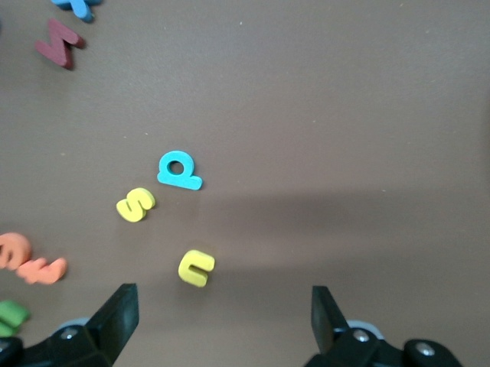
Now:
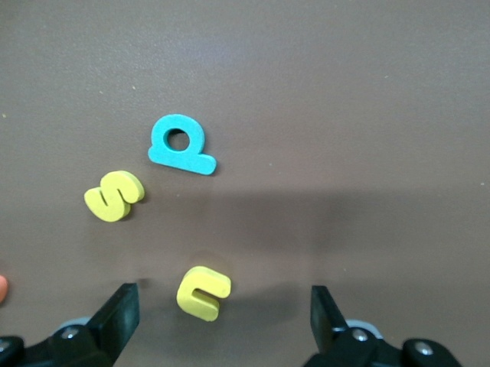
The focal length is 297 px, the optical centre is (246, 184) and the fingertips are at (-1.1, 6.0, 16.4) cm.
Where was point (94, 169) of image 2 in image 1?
[122, 187]
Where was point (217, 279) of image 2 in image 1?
[205, 258]
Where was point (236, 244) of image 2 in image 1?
[217, 234]
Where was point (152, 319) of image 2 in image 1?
[162, 286]
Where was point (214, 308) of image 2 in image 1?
[204, 278]
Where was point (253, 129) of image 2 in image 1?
[226, 158]
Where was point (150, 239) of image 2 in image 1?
[159, 233]
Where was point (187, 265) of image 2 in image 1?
[185, 249]
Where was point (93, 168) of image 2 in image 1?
[121, 186]
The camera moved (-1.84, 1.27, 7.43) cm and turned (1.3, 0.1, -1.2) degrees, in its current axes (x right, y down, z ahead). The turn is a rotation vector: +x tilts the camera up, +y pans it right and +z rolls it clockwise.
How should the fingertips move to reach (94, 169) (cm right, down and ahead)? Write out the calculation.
Match in image 1: (122, 187)
Lens distortion: small
With the camera's turn undone = (122, 187) rotated by (-1.3, -0.1, 1.2) degrees = (121, 191)
Shift in x = 121 - 94 = 27 px
Pixels from centre = 121 - 246 = -125 px
Depth = (focal length × move right - pixels from centre × move ahead) / shift = (297 × (-1.84) - (-125) × 7.43) / 27 = (-546.48 - (-928.75)) / 27 = 382.27 / 27 = 14.2 cm
Right of the camera = (x - centre x) × depth / focal length = (94 - 246) × 14.2 / 297 = -7.3 cm
Down from the camera = (y - centre y) × depth / focal length = (169 - 184) × 14.2 / 297 = -0.7 cm
Offset = (right, down, depth) - fingertips = (-7.3, -0.7, 14.2) - (-1.1, 6.0, 16.4) = (-6.2, -6.7, -2.2) cm
Would closing now pinch that exact spot? no
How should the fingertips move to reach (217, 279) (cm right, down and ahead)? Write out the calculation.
Match in image 1: (205, 258)
Lens distortion: small
With the camera's turn undone = (205, 258) rotated by (-1.3, -0.1, 1.2) degrees = (203, 264)
Shift in y = 264 - 279 = -15 px
Pixels from centre = 264 - 184 = 80 px
Depth = (focal length × move down - pixels from centre × move ahead) / shift = (297 × 1.27 - 80 × 7.43) / (-15) = (377.19 - 594.4) / (-15) = -217.21 / (-15) = 14.5 cm
Right of the camera = (x - centre x) × depth / focal length = (217 - 246) × 14.5 / 297 = -1.4 cm
Down from the camera = (y - centre y) × depth / focal length = (279 - 184) × 14.5 / 297 = 4.6 cm
Offset = (right, down, depth) - fingertips = (-1.4, 4.6, 14.5) - (-1.1, 6.0, 16.4) = (-0.3, -1.4, -1.9) cm
Would closing now pinch that exact spot? maybe
